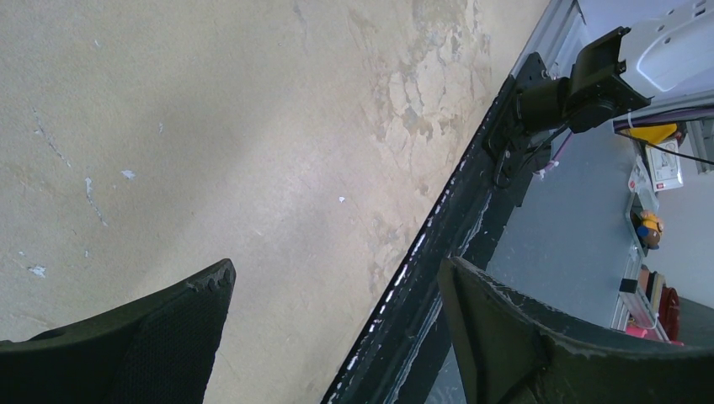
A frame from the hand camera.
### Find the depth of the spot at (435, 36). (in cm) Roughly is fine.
41 cm.

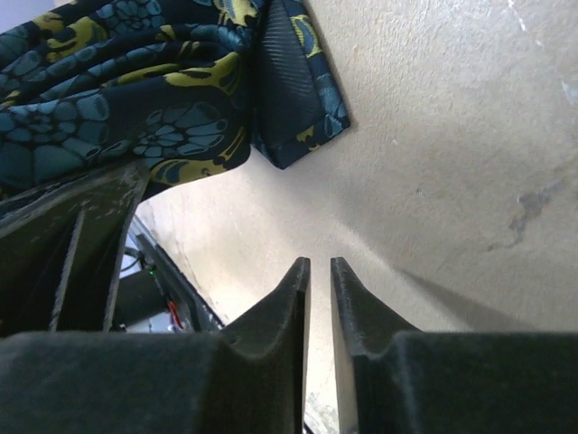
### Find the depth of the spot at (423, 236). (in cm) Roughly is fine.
13 cm.

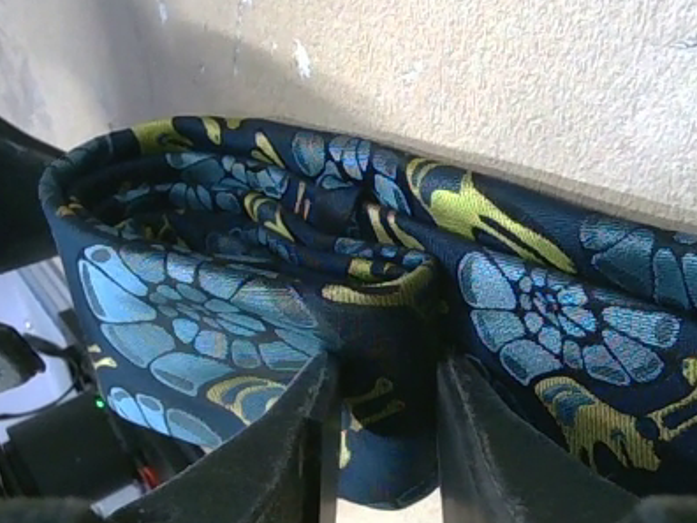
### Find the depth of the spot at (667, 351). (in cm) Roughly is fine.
10 cm.

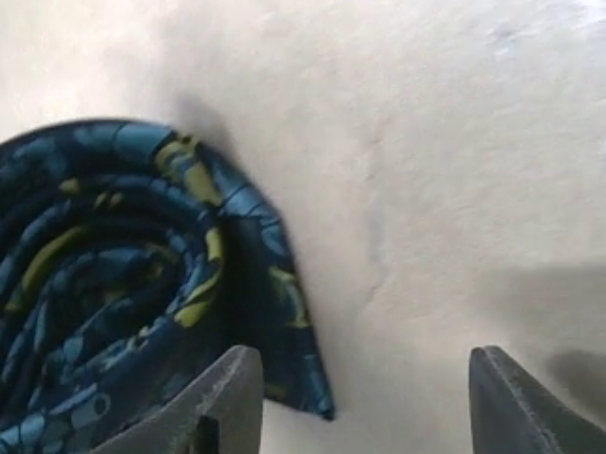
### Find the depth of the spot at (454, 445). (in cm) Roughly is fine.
18 cm.

